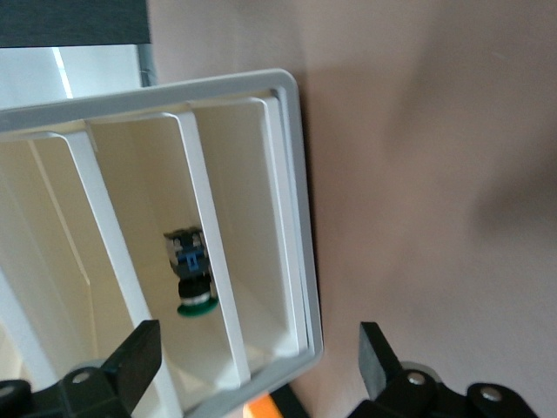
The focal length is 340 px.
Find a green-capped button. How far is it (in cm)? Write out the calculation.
Pixel: (193, 277)
Endpoints: (183, 229), (199, 314)
Size in the image = √((199 - 183)² + (314 - 229)²) = 86 px
Physical size ≈ 7.9 cm
Distance = focal length · physical size / size in the image = 340 · 7.9 / 86 = 31.2 cm
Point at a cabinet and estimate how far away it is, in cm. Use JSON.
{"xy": [296, 218], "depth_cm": 29.1}
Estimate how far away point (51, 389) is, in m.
0.106
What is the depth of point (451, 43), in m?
0.158
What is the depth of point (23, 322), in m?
0.202
